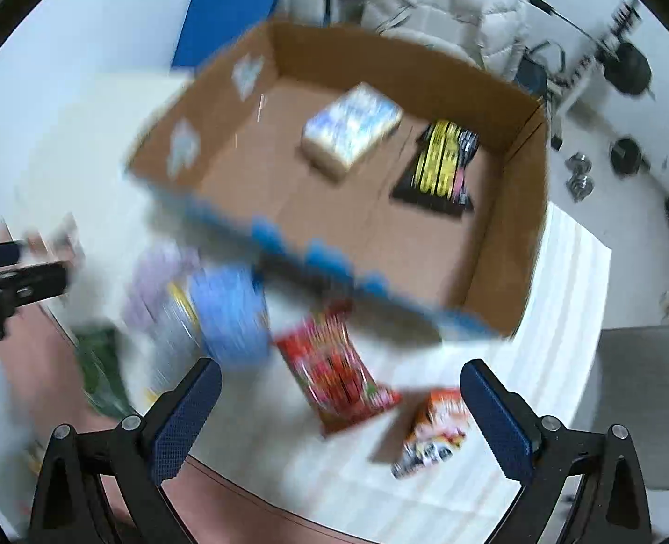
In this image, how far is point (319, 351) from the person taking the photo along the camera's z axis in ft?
0.796

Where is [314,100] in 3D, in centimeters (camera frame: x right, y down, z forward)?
(-2.6, -21.4, 31.6)

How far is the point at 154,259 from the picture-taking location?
266 millimetres

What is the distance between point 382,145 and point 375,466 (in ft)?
1.108

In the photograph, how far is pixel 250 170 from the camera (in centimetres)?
29.4

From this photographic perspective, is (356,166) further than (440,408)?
Yes

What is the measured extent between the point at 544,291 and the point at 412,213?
0.585ft

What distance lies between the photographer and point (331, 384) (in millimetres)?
236

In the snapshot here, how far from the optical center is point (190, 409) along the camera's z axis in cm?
7.6

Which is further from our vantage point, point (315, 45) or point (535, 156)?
point (315, 45)

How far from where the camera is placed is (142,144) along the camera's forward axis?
20.0cm

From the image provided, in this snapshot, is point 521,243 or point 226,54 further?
point 226,54

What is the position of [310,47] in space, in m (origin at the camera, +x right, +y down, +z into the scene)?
(-0.031, -0.273, 0.273)

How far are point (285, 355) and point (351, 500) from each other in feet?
0.566

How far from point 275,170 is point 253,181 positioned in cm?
2.6

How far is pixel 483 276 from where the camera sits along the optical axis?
0.782 feet

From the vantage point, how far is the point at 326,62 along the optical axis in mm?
288

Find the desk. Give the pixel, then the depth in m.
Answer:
(562,334), 0.252 m
